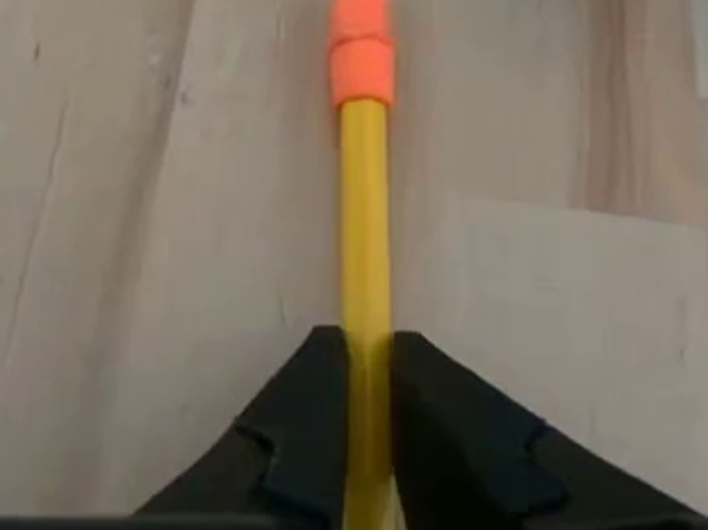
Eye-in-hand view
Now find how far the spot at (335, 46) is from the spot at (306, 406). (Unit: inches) Roughly 1.9 in.
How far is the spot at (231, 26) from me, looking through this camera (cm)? Roughly 10.1 cm.
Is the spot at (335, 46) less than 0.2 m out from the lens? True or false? True.
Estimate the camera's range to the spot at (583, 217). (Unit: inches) Roughly 4.1 in.
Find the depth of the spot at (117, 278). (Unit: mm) Roughly 90 mm.
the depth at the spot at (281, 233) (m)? Roughly 0.093 m.
